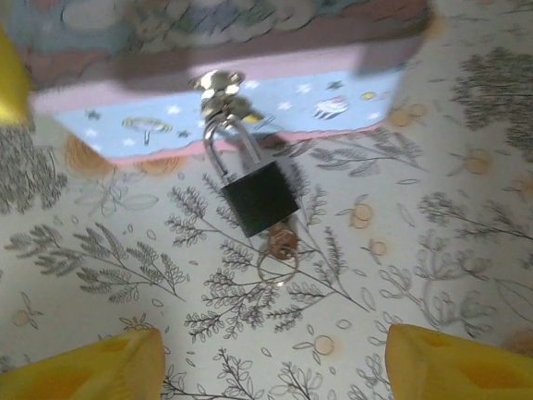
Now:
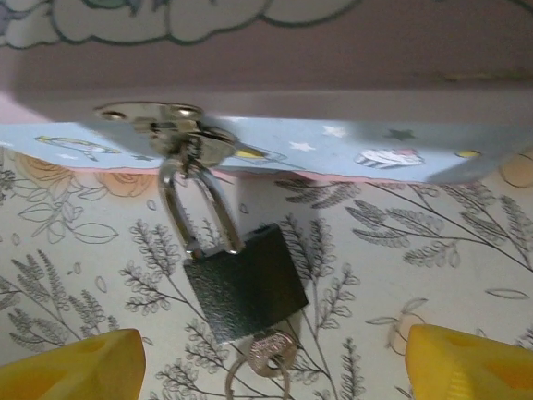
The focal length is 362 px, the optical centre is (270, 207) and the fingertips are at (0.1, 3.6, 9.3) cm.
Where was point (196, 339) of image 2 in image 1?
[229, 252]
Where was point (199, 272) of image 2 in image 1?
[232, 190]
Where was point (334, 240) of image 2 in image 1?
[307, 173]
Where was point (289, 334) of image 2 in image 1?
[291, 230]
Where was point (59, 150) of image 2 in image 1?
[129, 134]
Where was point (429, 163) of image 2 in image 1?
[351, 108]
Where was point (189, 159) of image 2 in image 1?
[226, 117]
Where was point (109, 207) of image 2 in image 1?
[149, 183]
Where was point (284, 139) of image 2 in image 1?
[276, 100]
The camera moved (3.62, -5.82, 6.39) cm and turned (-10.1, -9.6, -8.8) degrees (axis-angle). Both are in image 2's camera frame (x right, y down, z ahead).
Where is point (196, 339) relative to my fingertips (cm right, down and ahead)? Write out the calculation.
Same point in image 1: (229, 252)
Lens distortion: small
Without the rotation = (229, 252) rotated by (10.1, 9.6, 8.8) degrees = (288, 186)
Parallax in y = 186 − 339 = -153 px
Pixels from centre = 186 − 207 = -21 px
Depth = (focal length × move down − pixels from centre × move ahead) / parallax = (362 × (-5.82) − (-21) × 6.39) / (-153) = (-2106.84 − (-134.19)) / (-153) = -1972.65 / (-153) = 12.9 cm
Right of the camera = (x − centre x) × depth / focal length = (196 − 270) × 12.9 / 362 = -2.6 cm
Down from the camera = (y − centre y) × depth / focal length = (339 − 207) × 12.9 / 362 = 4.7 cm
Offset = (right, down, depth) − fingertips = (-2.6, 4.7, 12.9) − (0.1, 3.6, 9.3) = (-2.7, 1.1, 3.6) cm
Between the fingers? no
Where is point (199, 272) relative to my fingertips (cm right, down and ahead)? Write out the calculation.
Same point in image 1: (232, 190)
Lens distortion: small
Without the rotation = (232, 190) rotated by (10.1, 9.6, 8.8) degrees = (301, 124)
Parallax in y = 124 − 272 = -148 px
Pixels from centre = 124 − 207 = -83 px
Depth = (focal length × move down − pixels from centre × move ahead) / parallax = (362 × (-5.82) − (-83) × 6.39) / (-148) = (-2106.84 − (-530.37)) / (-148) = -1576.47 / (-148) = 10.7 cm
Right of the camera = (x − centre x) × depth / focal length = (199 − 270) × 10.7 / 362 = -2.1 cm
Down from the camera = (y − centre y) × depth / focal length = (272 − 207) × 10.7 / 362 = 1.9 cm
Offset = (right, down, depth) − fingertips = (-2.1, 1.9, 10.7) − (0.1, 3.6, 9.3) = (-2.2, -1.7, 1.4) cm
Between the fingers? no
